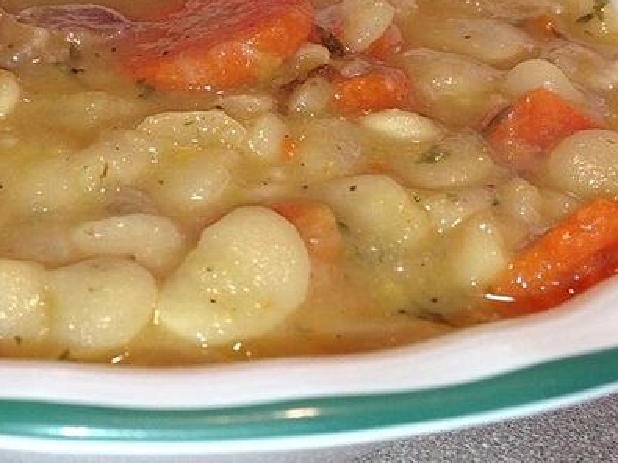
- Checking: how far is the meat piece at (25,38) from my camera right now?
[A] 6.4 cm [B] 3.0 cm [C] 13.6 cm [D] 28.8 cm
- D
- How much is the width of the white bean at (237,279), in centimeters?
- 1.5 cm
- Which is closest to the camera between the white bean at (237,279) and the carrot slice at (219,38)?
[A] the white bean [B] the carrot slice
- A
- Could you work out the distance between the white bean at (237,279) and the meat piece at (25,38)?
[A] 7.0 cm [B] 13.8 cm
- A
